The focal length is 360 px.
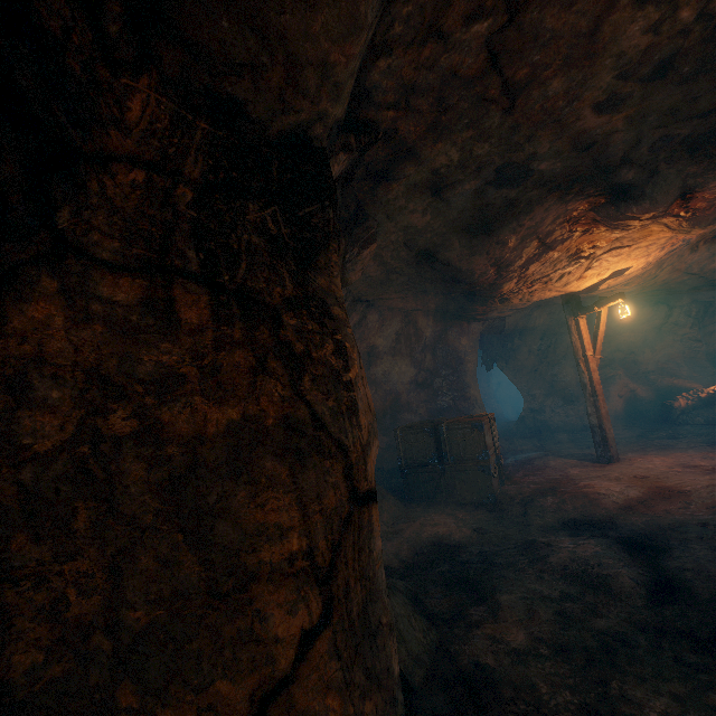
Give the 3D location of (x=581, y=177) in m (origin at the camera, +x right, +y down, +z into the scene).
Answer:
(3.28, -2.65, 5.26)

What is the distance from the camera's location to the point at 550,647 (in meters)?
3.12

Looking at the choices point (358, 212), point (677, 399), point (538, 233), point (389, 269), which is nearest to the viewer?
point (358, 212)

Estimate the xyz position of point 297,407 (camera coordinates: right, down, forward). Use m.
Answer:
(-0.39, 0.32, 2.31)

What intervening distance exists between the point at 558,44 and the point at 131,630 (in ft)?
17.6

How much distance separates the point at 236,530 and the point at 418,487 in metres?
6.84

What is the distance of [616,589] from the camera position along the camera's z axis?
380 centimetres

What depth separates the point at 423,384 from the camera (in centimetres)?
1348

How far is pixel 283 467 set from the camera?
2.18 meters

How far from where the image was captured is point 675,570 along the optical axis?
4031mm

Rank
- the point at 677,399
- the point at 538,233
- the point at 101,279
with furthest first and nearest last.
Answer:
the point at 677,399
the point at 538,233
the point at 101,279

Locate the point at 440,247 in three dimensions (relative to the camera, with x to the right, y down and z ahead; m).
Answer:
(1.54, -2.06, 6.70)

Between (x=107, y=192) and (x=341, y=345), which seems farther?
(x=341, y=345)

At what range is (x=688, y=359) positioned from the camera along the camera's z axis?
1708 centimetres

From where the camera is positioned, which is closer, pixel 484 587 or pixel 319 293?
pixel 319 293

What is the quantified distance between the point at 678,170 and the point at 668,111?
133 cm

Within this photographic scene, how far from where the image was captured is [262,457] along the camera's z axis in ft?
7.11

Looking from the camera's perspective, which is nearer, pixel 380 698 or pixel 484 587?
pixel 380 698

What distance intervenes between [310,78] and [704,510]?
25.9ft

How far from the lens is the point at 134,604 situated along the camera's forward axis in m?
1.93

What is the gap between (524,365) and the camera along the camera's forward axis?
17.0 metres

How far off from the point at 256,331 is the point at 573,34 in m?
3.75

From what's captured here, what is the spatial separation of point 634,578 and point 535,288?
6.04 m
